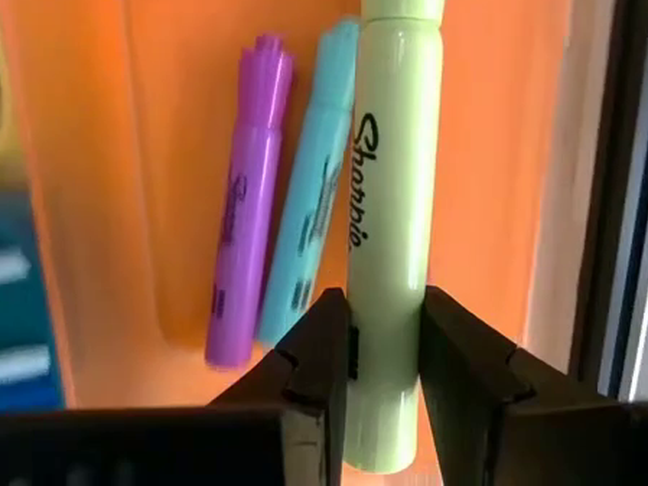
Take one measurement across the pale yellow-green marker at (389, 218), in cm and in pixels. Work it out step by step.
True span: about 1.6 cm
Opposite edges: (350, 216), (430, 221)
Span in pixels = sqrt((430 - 350)^2 + (221 - 216)^2) = 80 px
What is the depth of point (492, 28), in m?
0.177
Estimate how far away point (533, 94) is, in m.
0.187
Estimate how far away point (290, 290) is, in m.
0.175
